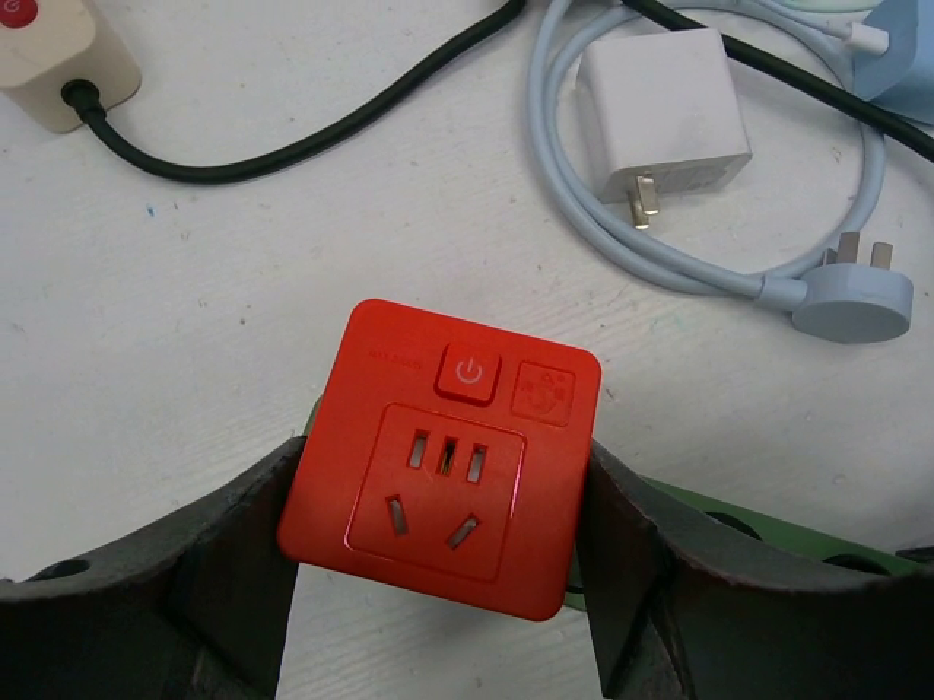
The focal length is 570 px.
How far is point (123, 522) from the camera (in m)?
0.21
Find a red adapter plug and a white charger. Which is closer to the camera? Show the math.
Red adapter plug: at (440, 484), depth ~ 11.7 cm
White charger: at (657, 95), depth ~ 21.3 cm
Comparison: 11.7 < 21.3
Closer to the camera: red adapter plug
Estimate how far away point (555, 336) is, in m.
0.22
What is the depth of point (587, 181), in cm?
23.4
